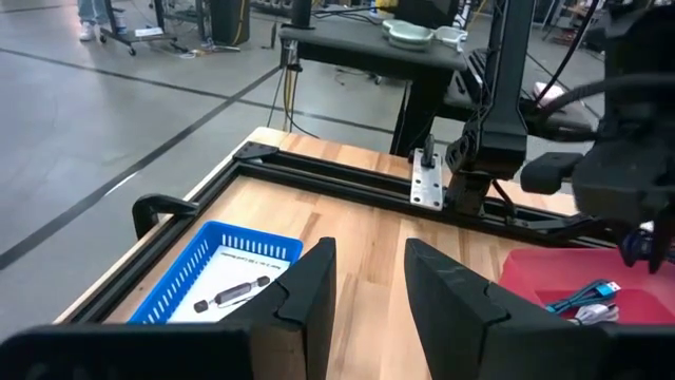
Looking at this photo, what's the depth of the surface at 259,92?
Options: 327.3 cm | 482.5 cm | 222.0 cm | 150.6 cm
327.3 cm
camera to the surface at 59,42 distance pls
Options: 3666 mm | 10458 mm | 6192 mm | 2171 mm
3666 mm
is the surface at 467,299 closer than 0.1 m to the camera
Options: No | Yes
Yes
